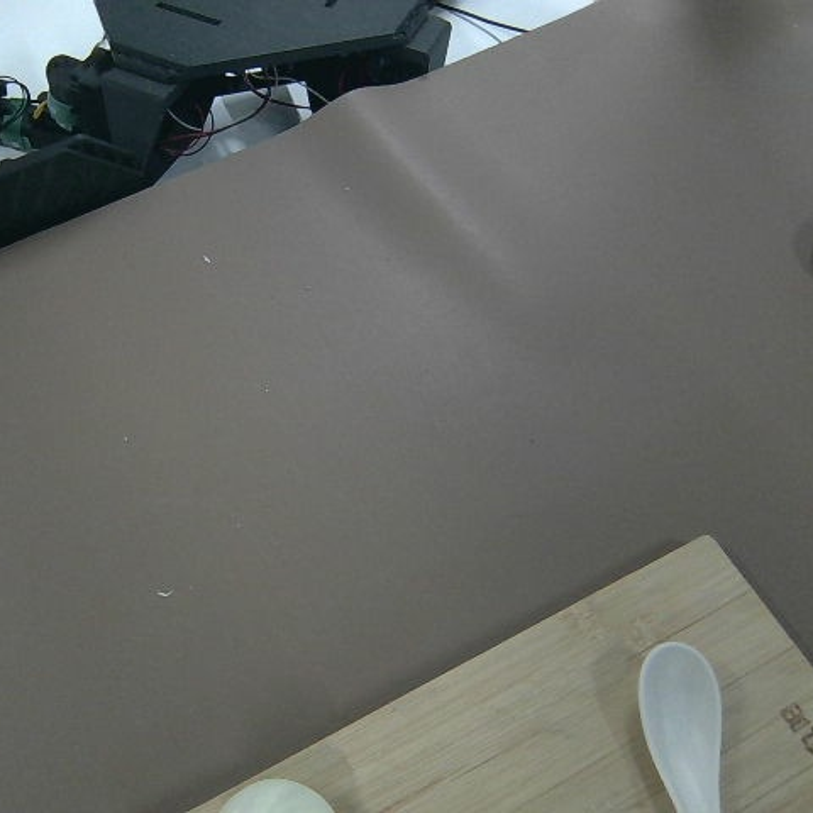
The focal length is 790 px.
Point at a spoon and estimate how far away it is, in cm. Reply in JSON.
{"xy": [685, 718], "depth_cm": 35.1}
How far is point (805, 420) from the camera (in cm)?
45.2
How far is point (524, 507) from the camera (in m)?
0.430
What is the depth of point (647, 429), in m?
0.451
